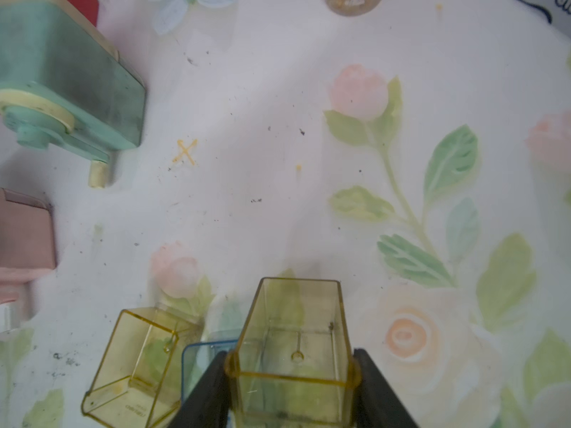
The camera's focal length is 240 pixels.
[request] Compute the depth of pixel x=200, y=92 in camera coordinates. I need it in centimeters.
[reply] Roughly 21.1 cm.
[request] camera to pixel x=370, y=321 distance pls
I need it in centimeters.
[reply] The depth is 15.0 cm.
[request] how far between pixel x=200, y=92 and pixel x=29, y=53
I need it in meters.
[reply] About 0.100 m apart.
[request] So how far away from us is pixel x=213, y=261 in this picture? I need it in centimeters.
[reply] I'd estimate 17.8 cm.
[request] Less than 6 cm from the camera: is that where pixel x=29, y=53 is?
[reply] no
